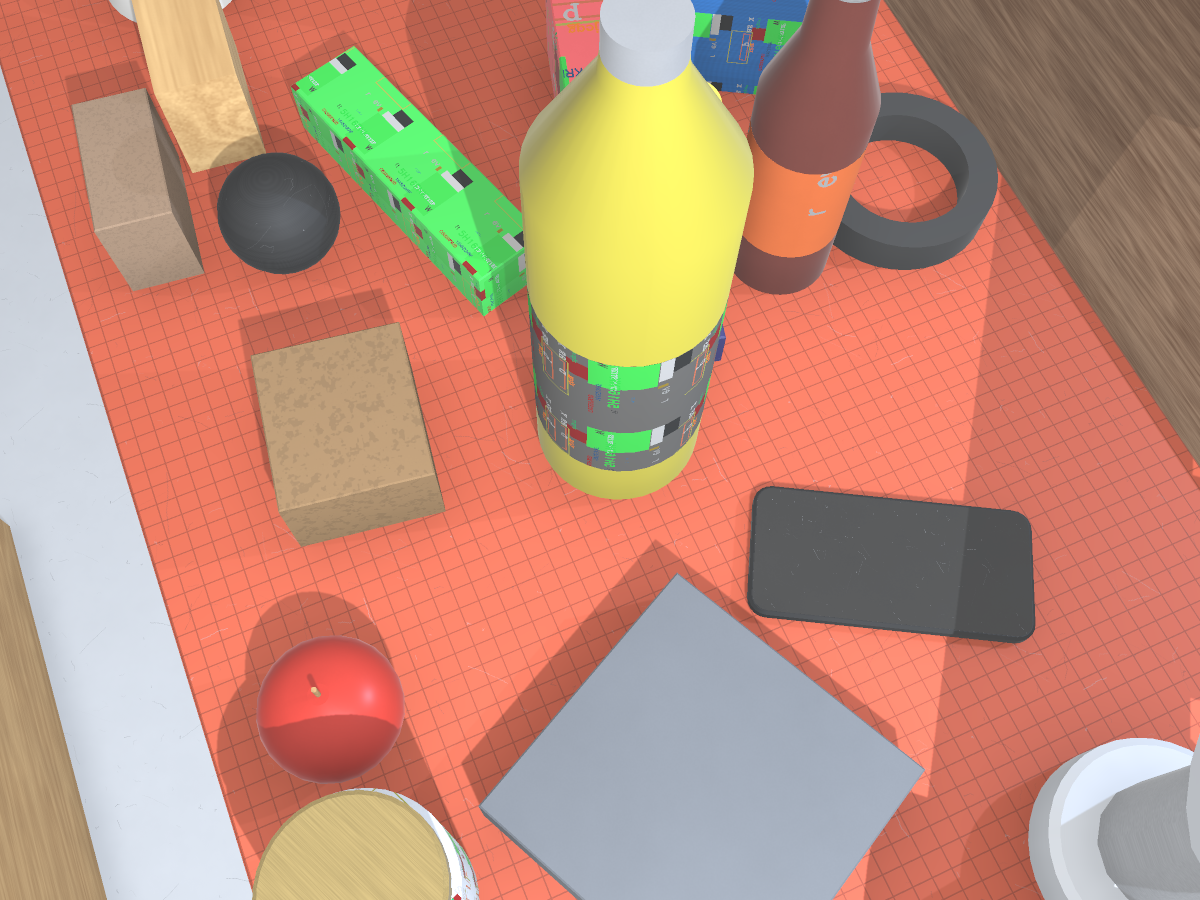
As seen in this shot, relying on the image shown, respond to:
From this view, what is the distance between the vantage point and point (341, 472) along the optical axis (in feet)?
1.95

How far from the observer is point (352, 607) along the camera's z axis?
623 millimetres

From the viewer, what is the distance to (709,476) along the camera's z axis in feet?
2.15

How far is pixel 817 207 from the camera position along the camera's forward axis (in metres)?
0.62

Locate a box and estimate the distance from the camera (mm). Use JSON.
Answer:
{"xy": [346, 434], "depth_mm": 603}

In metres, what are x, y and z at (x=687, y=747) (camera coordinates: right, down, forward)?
(0.040, 0.137, 0.559)

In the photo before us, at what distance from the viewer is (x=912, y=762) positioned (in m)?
0.56

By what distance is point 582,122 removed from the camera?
412 millimetres

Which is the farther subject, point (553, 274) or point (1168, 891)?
point (1168, 891)

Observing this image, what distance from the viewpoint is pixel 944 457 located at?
662mm

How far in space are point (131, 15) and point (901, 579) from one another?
58.0 centimetres

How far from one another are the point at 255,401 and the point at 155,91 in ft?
0.58

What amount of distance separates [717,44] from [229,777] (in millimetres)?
489

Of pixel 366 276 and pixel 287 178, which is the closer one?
pixel 287 178

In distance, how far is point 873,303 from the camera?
0.70 metres

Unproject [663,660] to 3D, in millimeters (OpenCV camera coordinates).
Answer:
(30, 100, 575)

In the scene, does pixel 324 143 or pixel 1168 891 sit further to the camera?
pixel 324 143

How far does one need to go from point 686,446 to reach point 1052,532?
0.665 ft
